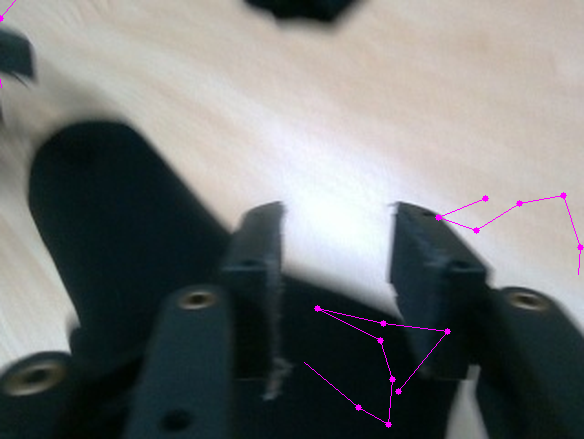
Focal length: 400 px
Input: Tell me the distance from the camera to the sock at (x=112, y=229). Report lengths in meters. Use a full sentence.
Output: The picture puts the sock at (x=112, y=229) at a depth of 0.208 m.
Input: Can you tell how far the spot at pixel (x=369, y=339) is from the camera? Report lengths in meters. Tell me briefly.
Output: The depth of the spot at pixel (x=369, y=339) is 0.155 m.
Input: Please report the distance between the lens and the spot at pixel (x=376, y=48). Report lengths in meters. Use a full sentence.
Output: Measured from the camera, the spot at pixel (x=376, y=48) is 0.256 m away.
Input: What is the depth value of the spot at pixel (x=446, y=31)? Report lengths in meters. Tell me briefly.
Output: The spot at pixel (x=446, y=31) sits 0.254 m from the camera.
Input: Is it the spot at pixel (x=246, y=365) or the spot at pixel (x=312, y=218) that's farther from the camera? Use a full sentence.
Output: Looking at the spot at pixel (x=246, y=365) and the spot at pixel (x=312, y=218), the one further back is the spot at pixel (x=312, y=218).
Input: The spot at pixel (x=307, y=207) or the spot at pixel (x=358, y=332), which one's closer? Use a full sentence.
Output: Between the spot at pixel (x=307, y=207) and the spot at pixel (x=358, y=332), the nearer to the camera turns out to be the spot at pixel (x=358, y=332).
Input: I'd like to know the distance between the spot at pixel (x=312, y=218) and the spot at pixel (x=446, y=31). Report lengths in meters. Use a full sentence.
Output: The spot at pixel (x=312, y=218) and the spot at pixel (x=446, y=31) are 0.162 m apart.
